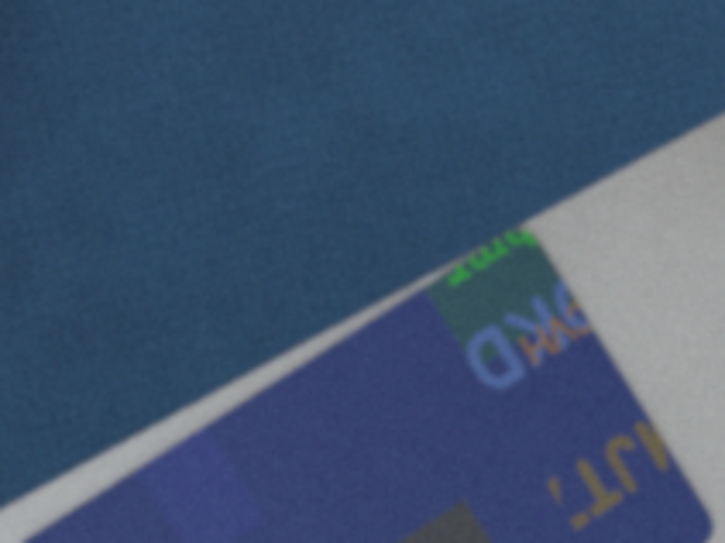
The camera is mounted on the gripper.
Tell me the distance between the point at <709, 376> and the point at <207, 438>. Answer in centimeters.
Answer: ~7.3 centimetres.
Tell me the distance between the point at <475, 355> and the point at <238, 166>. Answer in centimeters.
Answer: ~87.4 centimetres.
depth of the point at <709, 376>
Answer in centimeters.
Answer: ~20.7 centimetres.
